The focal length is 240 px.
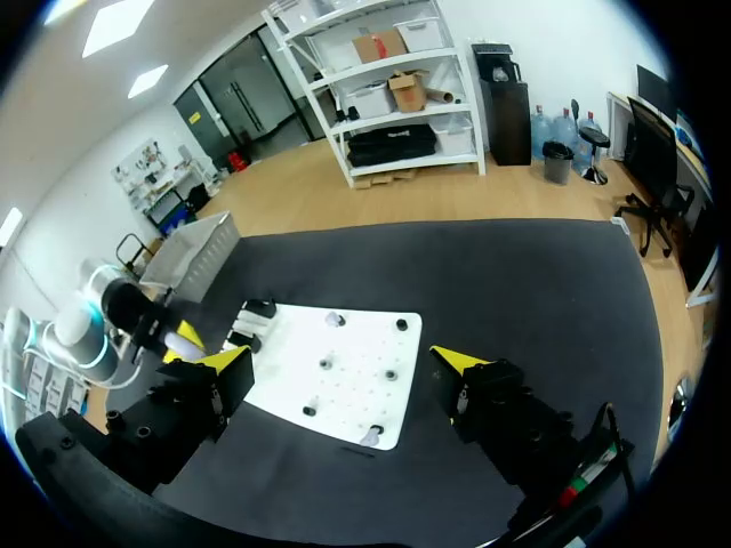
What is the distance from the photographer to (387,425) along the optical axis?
0.202 metres

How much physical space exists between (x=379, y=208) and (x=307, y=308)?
60.02 inches

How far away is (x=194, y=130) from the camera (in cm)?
392.8

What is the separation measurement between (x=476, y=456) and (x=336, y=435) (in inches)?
5.78

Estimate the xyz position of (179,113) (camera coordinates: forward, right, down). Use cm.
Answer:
(351.7, -372.6, -337.1)

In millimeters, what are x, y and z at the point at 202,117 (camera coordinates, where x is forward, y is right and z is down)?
(3604, -3034, -3100)

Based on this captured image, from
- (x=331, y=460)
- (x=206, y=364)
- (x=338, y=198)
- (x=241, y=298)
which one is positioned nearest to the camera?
(x=206, y=364)

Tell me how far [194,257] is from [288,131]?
407.6 centimetres

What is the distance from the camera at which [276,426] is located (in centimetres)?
24.1

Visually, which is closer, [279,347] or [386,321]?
[386,321]

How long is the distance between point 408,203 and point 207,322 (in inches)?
61.05

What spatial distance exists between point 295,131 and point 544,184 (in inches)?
149.71

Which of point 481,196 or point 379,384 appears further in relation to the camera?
point 481,196

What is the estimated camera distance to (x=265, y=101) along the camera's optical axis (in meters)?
3.206

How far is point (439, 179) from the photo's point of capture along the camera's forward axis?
5.712ft

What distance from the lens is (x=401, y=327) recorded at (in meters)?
0.263

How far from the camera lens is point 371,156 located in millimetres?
1903

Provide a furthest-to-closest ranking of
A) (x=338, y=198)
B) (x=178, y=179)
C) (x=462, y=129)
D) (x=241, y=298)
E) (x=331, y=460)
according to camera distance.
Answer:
(x=178, y=179) → (x=338, y=198) → (x=462, y=129) → (x=241, y=298) → (x=331, y=460)

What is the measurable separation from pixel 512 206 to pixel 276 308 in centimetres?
156.3

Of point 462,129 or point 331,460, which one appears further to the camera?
point 462,129

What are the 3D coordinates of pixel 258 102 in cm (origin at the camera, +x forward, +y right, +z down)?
(323.7, -155.8, -282.8)

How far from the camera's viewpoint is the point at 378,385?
0.771 ft

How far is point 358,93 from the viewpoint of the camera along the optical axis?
140.9 centimetres
